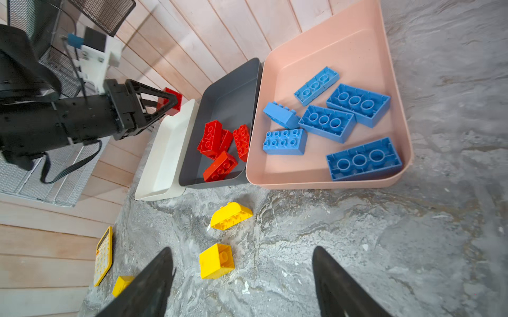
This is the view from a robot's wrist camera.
need to line up on the blocky yellow brick at pixel (216,259), how much each way
a. 0.033 m right and 0.147 m down b. 0.033 m left and 0.147 m up c. 0.033 m right and 0.147 m up d. 0.033 m left and 0.147 m down
Answer: d
Along the tool's pointing axis, how far past the tip is the blocky yellow brick at pixel (216,259)?
a. 0.027 m b. 0.099 m c. 0.052 m
Answer: b
